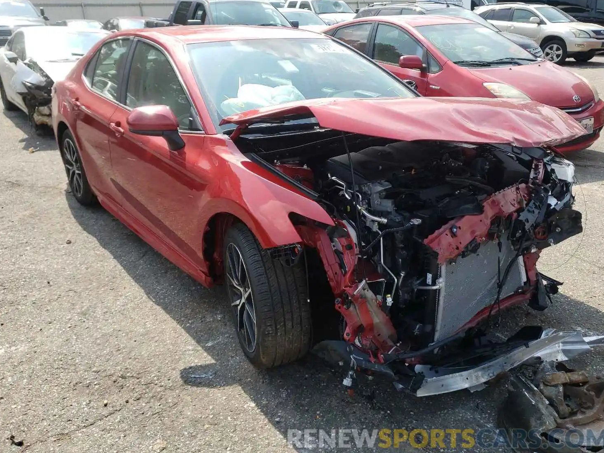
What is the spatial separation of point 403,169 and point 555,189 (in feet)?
2.66

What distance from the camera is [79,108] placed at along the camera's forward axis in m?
4.52

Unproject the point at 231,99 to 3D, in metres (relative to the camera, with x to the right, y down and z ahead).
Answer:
(-0.42, -0.76, 3.25)

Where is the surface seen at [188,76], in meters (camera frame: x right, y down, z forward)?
(-0.70, -0.92, 3.33)

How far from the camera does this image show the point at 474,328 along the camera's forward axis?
2.80 metres

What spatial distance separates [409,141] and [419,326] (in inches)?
34.9

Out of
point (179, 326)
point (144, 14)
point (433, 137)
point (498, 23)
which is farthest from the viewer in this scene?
point (144, 14)

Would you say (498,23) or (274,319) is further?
(498,23)

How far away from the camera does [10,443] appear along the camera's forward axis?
2.57 m

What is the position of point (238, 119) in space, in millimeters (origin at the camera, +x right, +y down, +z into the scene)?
(-328, -558, 2827)

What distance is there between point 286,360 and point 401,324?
0.63 meters

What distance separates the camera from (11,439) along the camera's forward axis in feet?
8.48

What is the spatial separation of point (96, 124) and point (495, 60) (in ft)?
16.3

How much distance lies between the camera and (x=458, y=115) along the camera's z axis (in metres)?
2.44

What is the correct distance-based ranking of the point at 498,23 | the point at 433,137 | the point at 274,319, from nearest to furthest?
the point at 433,137 → the point at 274,319 → the point at 498,23

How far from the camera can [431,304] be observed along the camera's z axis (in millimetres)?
2553

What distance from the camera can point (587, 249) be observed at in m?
4.29

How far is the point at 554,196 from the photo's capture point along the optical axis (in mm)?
2879

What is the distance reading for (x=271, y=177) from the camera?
8.86 feet

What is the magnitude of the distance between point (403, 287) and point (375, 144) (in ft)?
3.00

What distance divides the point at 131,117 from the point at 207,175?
0.54 m

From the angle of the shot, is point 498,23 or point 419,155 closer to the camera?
point 419,155
